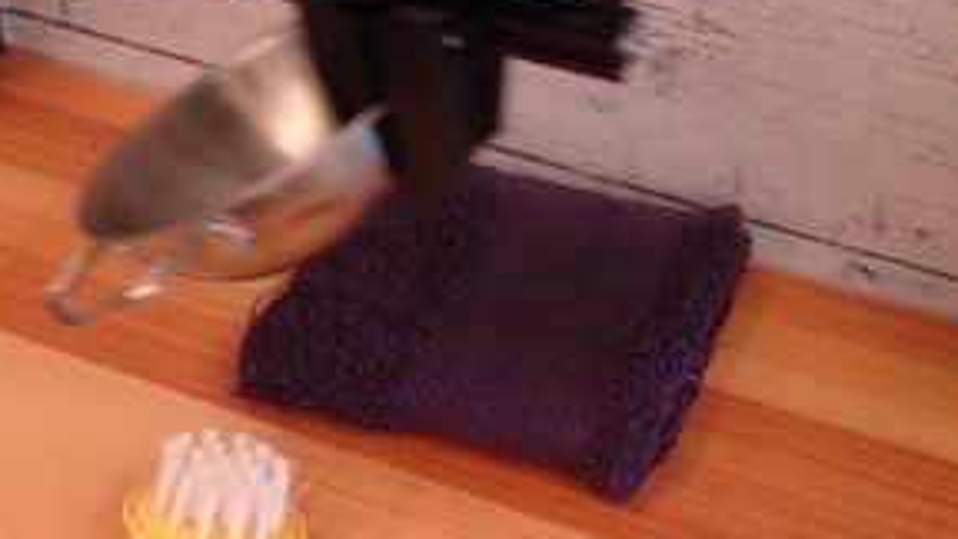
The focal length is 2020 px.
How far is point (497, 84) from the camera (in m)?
0.428
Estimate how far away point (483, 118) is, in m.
0.436
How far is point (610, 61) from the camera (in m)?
0.385
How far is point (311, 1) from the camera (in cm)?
40.5
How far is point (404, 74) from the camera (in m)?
0.406
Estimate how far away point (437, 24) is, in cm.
39.0
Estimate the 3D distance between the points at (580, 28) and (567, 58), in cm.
0.8
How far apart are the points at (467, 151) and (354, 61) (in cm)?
3.5
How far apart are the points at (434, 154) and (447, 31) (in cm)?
3.4
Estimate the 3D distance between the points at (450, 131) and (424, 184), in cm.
2.0
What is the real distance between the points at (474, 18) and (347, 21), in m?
0.026
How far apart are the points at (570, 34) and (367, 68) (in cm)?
5.0
